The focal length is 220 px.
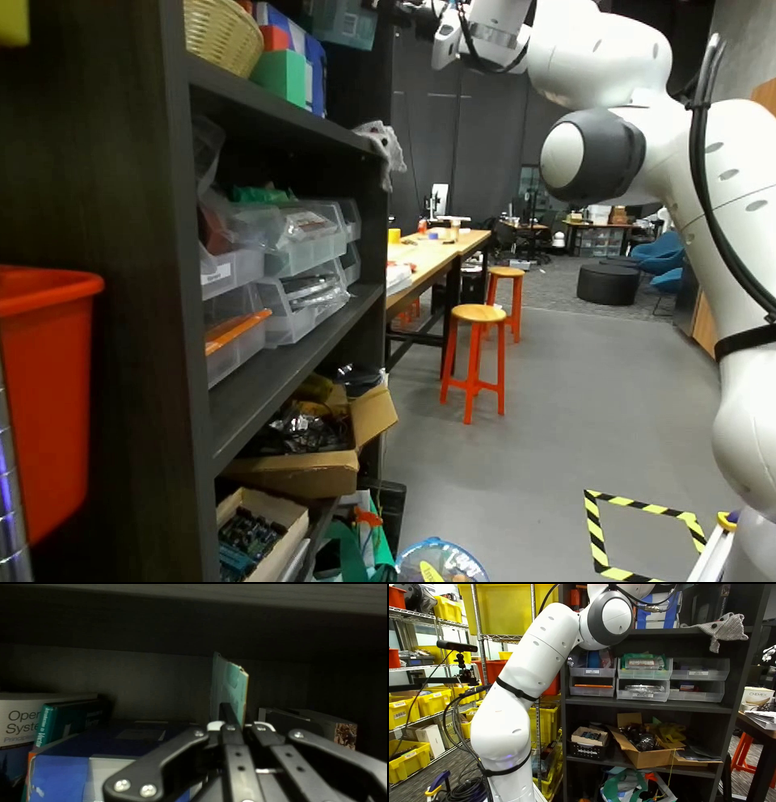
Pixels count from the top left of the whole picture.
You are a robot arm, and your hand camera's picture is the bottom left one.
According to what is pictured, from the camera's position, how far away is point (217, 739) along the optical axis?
123 millimetres

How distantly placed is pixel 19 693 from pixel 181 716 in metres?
0.306

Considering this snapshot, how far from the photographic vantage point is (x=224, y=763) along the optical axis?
0.298 ft

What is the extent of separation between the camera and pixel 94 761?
0.267 meters

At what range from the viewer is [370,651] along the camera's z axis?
30.7 cm

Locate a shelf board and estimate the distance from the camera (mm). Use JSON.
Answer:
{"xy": [193, 593], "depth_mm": 148}

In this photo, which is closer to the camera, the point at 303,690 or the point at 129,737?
the point at 129,737

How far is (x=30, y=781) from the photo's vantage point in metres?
0.259

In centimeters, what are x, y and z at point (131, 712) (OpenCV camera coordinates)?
(-14.5, 4.5, 51.9)

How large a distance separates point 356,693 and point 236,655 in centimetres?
22.2

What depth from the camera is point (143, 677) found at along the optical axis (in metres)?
0.520

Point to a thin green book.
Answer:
(234, 686)

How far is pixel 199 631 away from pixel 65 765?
221 mm

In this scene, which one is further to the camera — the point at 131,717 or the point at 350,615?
the point at 131,717

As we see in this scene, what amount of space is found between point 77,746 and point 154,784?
10.58 inches

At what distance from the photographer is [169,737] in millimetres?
367

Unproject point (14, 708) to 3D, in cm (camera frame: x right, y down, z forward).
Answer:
(-25.3, 2.2, 31.3)

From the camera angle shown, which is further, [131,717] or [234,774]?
[131,717]

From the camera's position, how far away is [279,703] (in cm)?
53.1
